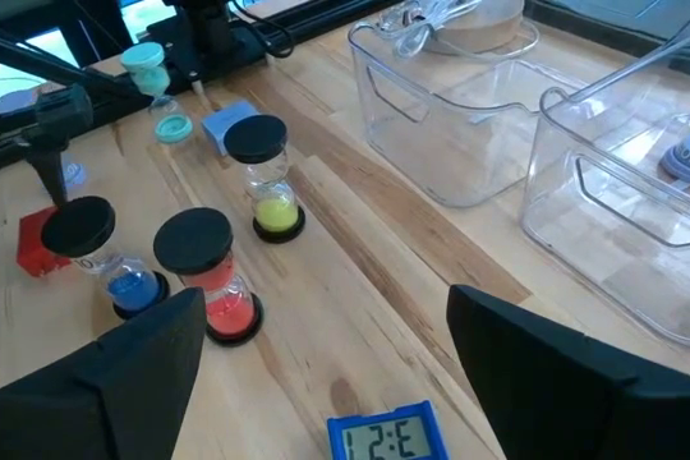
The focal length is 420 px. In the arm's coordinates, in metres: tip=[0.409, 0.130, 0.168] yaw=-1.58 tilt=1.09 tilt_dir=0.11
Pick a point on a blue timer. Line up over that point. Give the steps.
Blue timer: at (396, 435)
Spot straight below the gripper: (382, 457)
Error right in the picture ≈ 0.010 m
Error up in the picture ≈ 0.009 m
Picture right, in the arm's axes = (cos(yaw), sin(yaw)) = (cos(-1.58), sin(-1.58)) = (-0.009, -1.000)
Picture up, in the arm's axes = (-sin(yaw), cos(yaw)) = (1.000, -0.009)
Move = error right × picture right + error up × picture up = 0.010 × (-0.009, -1.000) + 0.009 × (1.000, -0.009) = (0.009, -0.010) m
Goal = tip + move = (0.409, 0.130) + (0.009, -0.010) = (0.418, 0.120) m
Length of the move = √(0.009² + (-0.010)²) = 0.013 m
Lined up before moving (within 0.02 m)? 0.013 < 0.02, so yes
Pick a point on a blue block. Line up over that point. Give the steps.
Blue block: at (220, 120)
Spot straight below the gripper: (382, 457)
Error right in the picture ≈ -0.127 m
Error up in the picture ≈ 0.324 m
Picture right, in the arm's axes = (cos(yaw), sin(yaw)) = (cos(-1.58), sin(-1.58)) = (-0.009, -1.000)
Picture up, in the arm's axes = (-sin(yaw), cos(yaw)) = (1.000, -0.009)
Move = error right × picture right + error up × picture up = -0.127 × (-0.009, -1.000) + 0.324 × (1.000, -0.009) = (0.325, 0.124) m
Goal = tip + move = (0.409, 0.130) + (0.325, 0.124) = (0.734, 0.254) m
Length of the move = √(0.325² + 0.124²) = 0.348 m
Lined up before moving (within 0.02 m)? 0.348 ≥ 0.02, so no
